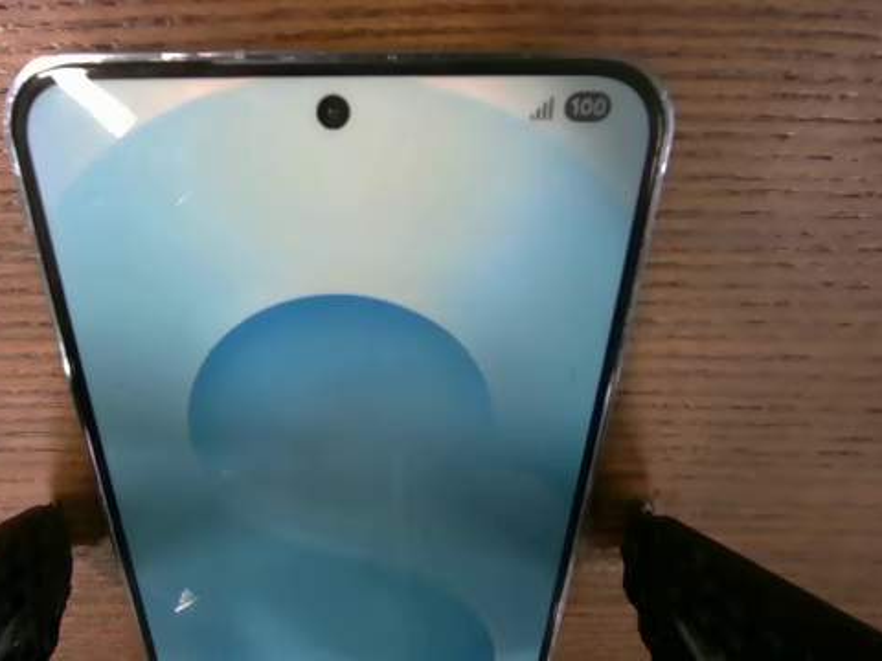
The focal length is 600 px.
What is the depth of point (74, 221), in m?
0.069
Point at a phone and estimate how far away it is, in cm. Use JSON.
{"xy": [340, 228], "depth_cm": 6.9}
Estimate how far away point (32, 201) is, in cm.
6.8
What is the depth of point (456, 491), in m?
0.087
